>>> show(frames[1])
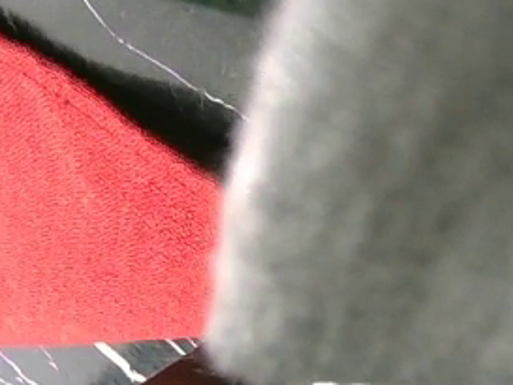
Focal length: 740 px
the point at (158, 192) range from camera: 177 mm
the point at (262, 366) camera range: 97 mm
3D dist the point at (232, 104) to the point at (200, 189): 25 mm
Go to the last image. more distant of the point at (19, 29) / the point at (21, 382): The point at (21, 382)
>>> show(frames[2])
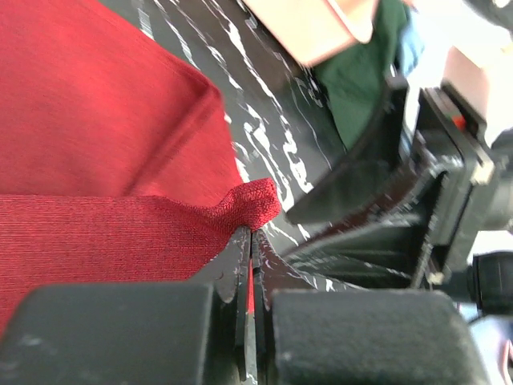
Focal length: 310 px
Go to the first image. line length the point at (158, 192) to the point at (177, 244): 15 mm
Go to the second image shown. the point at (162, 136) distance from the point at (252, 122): 108 mm
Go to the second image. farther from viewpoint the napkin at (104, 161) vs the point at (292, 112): The point at (292, 112)
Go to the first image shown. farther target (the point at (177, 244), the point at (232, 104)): The point at (177, 244)
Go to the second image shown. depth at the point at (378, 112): 184 mm
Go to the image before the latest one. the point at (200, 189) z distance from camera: 168 mm
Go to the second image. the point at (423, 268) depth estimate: 159 mm
